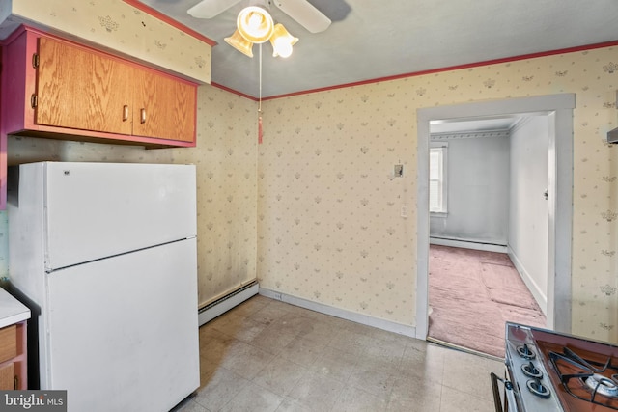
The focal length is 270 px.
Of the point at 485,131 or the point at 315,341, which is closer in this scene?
the point at 315,341

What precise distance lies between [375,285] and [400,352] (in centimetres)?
62

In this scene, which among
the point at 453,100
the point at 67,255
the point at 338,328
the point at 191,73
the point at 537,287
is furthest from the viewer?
the point at 537,287

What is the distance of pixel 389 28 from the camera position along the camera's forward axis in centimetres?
171

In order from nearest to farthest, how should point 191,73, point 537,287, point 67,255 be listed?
point 67,255
point 191,73
point 537,287

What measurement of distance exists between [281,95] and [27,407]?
10.0 feet

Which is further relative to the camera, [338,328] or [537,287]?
[537,287]

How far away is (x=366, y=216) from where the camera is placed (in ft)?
8.95

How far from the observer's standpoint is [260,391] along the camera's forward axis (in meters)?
1.90

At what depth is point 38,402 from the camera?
1.20 metres

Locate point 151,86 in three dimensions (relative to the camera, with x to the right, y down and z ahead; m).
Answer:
(-0.97, -0.74, 1.65)

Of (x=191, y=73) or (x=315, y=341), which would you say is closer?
(x=191, y=73)

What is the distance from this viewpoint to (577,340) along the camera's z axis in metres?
1.11

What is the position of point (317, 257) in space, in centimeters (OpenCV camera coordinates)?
(9, 58, 304)

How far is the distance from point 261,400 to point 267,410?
92 millimetres

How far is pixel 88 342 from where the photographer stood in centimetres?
130

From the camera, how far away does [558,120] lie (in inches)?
77.8

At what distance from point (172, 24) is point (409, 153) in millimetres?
2065

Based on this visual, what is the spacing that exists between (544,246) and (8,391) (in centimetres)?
447

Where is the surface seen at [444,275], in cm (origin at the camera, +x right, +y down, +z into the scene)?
(213, 109, 422)

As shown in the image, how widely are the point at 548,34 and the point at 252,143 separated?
2.75m

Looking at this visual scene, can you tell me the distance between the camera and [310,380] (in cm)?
200

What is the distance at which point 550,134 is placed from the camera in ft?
6.86
